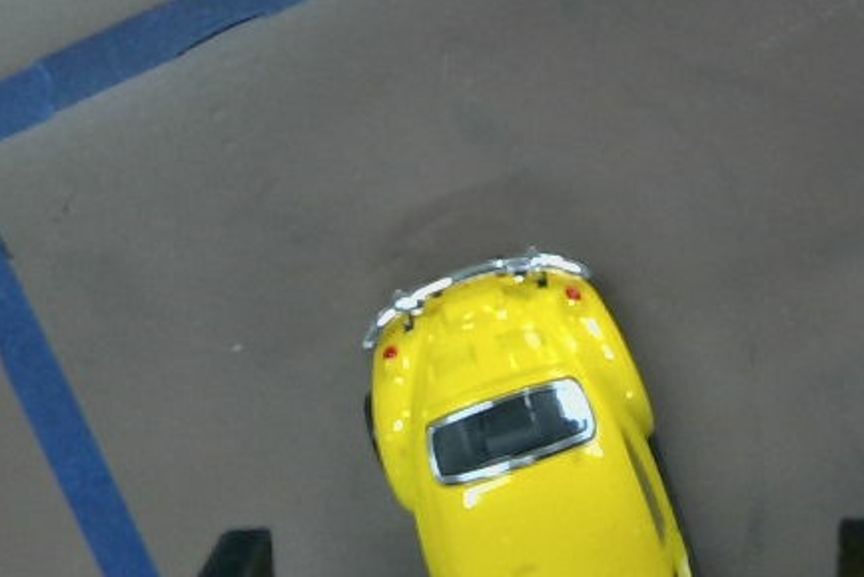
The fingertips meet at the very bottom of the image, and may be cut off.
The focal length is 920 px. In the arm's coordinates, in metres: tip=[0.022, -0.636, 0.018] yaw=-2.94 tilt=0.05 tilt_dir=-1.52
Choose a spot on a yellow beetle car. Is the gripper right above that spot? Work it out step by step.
Yellow beetle car: pixel (509, 420)
Going straight down, the gripper lands at: (551, 550)
Error right in the image ≈ -0.007 m
Error up in the image ≈ 0.027 m
Image right, in the arm's axes = (cos(yaw), sin(yaw)) = (cos(-2.94), sin(-2.94)) = (-0.980, -0.200)
Image up, in the arm's axes = (-sin(yaw), cos(yaw)) = (0.200, -0.980)
Move = error right × image right + error up × image up = -0.007 × (-0.980, -0.200) + 0.027 × (0.200, -0.980) = (0.012, -0.025) m
Target = tip + move = (0.022, -0.636) + (0.012, -0.025) = (0.034, -0.661) m
Distance to move = √(0.012² + (-0.025)²) = 0.028 m
Lined up (within 0.02 m)? 0.028 ≥ 0.02, so no
